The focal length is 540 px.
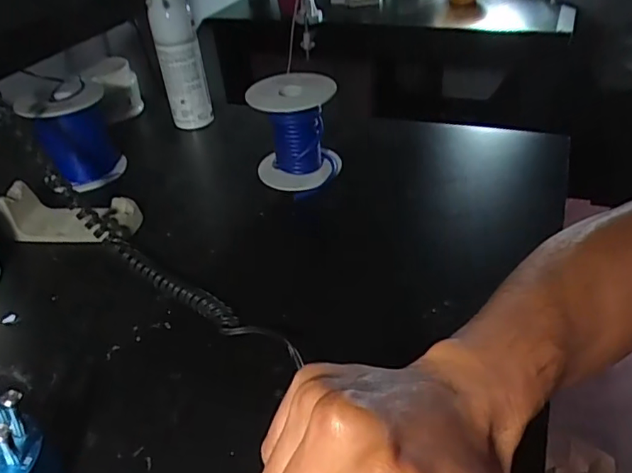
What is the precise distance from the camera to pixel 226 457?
314mm

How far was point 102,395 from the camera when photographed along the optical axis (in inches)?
14.00

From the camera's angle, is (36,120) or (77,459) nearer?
(77,459)

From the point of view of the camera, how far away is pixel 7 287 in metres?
0.456

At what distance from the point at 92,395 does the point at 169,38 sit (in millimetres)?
420

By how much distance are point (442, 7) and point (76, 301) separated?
0.923 metres

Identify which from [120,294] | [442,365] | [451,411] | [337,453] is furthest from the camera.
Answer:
[120,294]

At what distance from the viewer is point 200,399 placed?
0.346 meters

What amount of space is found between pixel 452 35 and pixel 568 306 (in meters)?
0.829

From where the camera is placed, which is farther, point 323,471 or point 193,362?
point 193,362

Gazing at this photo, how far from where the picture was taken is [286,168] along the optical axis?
0.553m

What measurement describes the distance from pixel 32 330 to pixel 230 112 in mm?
372

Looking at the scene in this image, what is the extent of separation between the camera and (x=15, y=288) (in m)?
0.454

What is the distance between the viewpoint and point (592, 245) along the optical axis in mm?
332

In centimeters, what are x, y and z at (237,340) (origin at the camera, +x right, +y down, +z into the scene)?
(-5.4, 7.2, 37.5)

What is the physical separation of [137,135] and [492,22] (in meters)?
0.656

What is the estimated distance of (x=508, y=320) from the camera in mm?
284

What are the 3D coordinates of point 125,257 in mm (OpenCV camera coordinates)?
(-156, 17, 445)

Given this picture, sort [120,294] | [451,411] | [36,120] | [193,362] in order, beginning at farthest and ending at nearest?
1. [36,120]
2. [120,294]
3. [193,362]
4. [451,411]

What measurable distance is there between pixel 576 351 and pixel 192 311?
0.849ft

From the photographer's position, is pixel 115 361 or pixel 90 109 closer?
pixel 115 361

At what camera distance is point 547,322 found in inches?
11.10

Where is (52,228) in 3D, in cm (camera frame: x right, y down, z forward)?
(-24.6, -0.8, 50.6)
